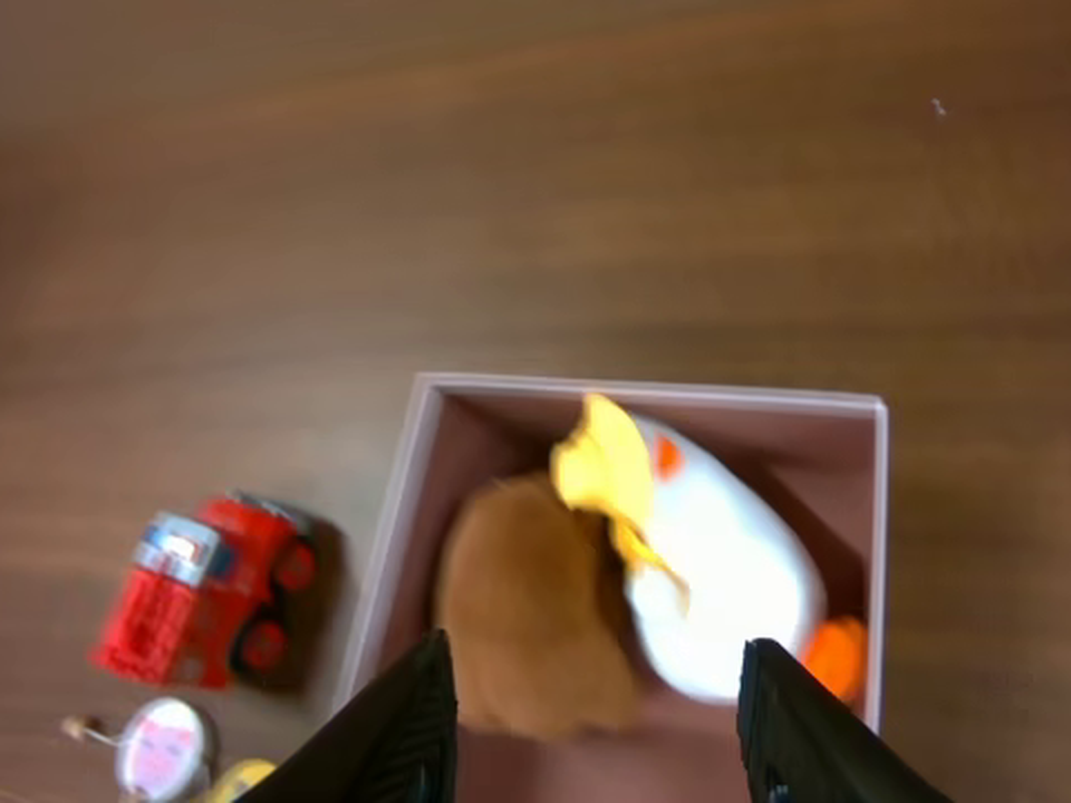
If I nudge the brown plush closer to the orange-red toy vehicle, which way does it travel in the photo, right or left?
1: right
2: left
2
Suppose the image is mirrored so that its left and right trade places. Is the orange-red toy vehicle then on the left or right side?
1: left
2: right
2
